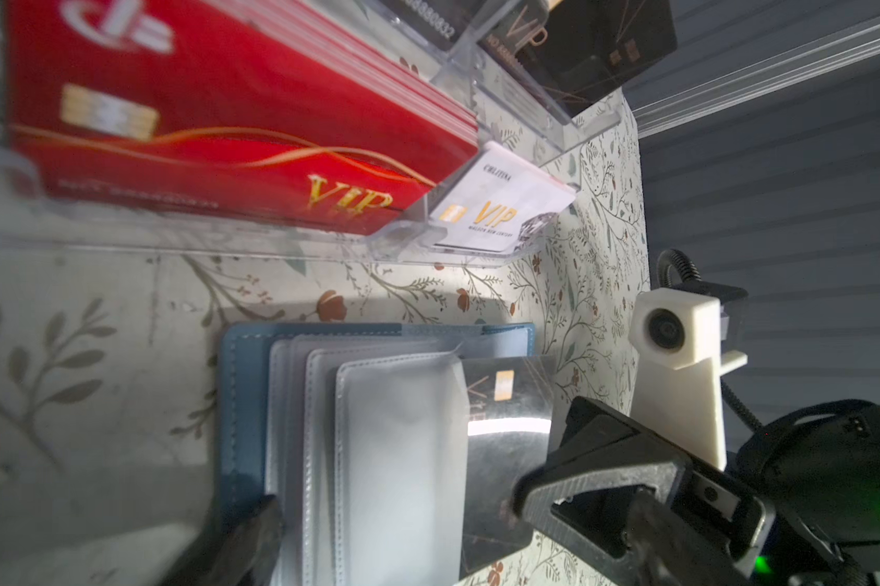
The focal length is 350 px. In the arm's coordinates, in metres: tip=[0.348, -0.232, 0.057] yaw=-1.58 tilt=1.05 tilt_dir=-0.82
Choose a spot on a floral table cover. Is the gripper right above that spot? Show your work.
Floral table cover: pixel (85, 335)
Where the gripper would land: (383, 497)
Error right in the picture ~ -0.068 m
Error up in the picture ~ 0.042 m
Picture right, in the arm's axes = (cos(yaw), sin(yaw)) = (cos(-1.58), sin(-1.58)) = (-0.009, -1.000)
Picture up, in the arm's axes = (-sin(yaw), cos(yaw)) = (1.000, -0.009)
Move = error right * picture right + error up * picture up = -0.068 * (-0.009, -1.000) + 0.042 * (1.000, -0.009) = (0.043, 0.068) m
Goal = tip + move = (0.348, -0.232) + (0.043, 0.068) = (0.391, -0.164) m
Length of the move = sqrt(0.043**2 + 0.068**2) = 0.080 m
Lined up (within 0.02 m)? 0.080 >= 0.02, so no
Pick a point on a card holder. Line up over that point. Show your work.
Card holder: pixel (402, 407)
Where the gripper would land: (383, 497)
Error right in the picture ~ 0.004 m
Error up in the picture ~ 0.026 m
Picture right, in the arm's axes = (cos(yaw), sin(yaw)) = (cos(-1.58), sin(-1.58)) = (-0.009, -1.000)
Picture up, in the arm's axes = (-sin(yaw), cos(yaw)) = (1.000, -0.009)
Move = error right * picture right + error up * picture up = 0.004 * (-0.009, -1.000) + 0.026 * (1.000, -0.009) = (0.026, -0.004) m
Goal = tip + move = (0.348, -0.232) + (0.026, -0.004) = (0.374, -0.236) m
Length of the move = sqrt(0.026**2 + (-0.004)**2) = 0.026 m
Lined up already (within 0.02 m)? 0.026 >= 0.02, so no
